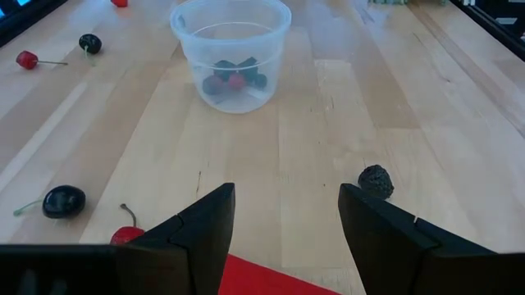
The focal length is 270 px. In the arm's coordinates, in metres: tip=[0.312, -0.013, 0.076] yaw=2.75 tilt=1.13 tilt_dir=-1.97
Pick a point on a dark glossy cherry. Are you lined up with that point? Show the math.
Dark glossy cherry: at (63, 201)
Spot straight below the gripper: (280, 270)
Offset right in the picture ≈ -0.148 m
Offset up in the picture ≈ 0.038 m
Picture right, in the arm's axes = (cos(yaw), sin(yaw)) = (cos(2.75), sin(2.75)) = (-0.924, 0.382)
Picture up, in the arm's axes = (-sin(yaw), cos(yaw)) = (-0.382, -0.924)
Move = offset right × picture right + offset up × picture up = -0.148 × (-0.924, 0.382) + 0.038 × (-0.382, -0.924) = (0.122, -0.092) m
Goal = tip + move = (0.312, -0.013) + (0.122, -0.092) = (0.434, -0.105) m
Distance to move = √(0.122² + (-0.092)²) = 0.153 m
Lined up (within 0.02 m)? 0.153 ≥ 0.02, so no
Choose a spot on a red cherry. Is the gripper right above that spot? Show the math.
Red cherry: at (124, 234)
Spot straight below the gripper: (280, 270)
Offset right in the picture ≈ -0.097 m
Offset up in the picture ≈ 0.015 m
Picture right, in the arm's axes = (cos(yaw), sin(yaw)) = (cos(2.75), sin(2.75)) = (-0.924, 0.382)
Picture up, in the arm's axes = (-sin(yaw), cos(yaw)) = (-0.382, -0.924)
Move = offset right × picture right + offset up × picture up = -0.097 × (-0.924, 0.382) + 0.015 × (-0.382, -0.924) = (0.084, -0.051) m
Goal = tip + move = (0.312, -0.013) + (0.084, -0.051) = (0.396, -0.064) m
Distance to move = √(0.084² + (-0.051)²) = 0.098 m
Lined up (within 0.02 m)? 0.098 ≥ 0.02, so no
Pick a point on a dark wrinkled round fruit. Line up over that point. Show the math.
Dark wrinkled round fruit: at (376, 180)
Spot straight below the gripper: (280, 270)
Offset right in the picture ≈ 0.075 m
Offset up in the picture ≈ 0.060 m
Picture right, in the arm's axes = (cos(yaw), sin(yaw)) = (cos(2.75), sin(2.75)) = (-0.924, 0.382)
Picture up, in the arm's axes = (-sin(yaw), cos(yaw)) = (-0.382, -0.924)
Move = offset right × picture right + offset up × picture up = 0.075 × (-0.924, 0.382) + 0.060 × (-0.382, -0.924) = (-0.092, -0.027) m
Goal = tip + move = (0.312, -0.013) + (-0.092, -0.027) = (0.220, -0.040) m
Distance to move = √((-0.092)² + (-0.027)²) = 0.096 m
Already lined up (within 0.02 m)? 0.096 ≥ 0.02, so no
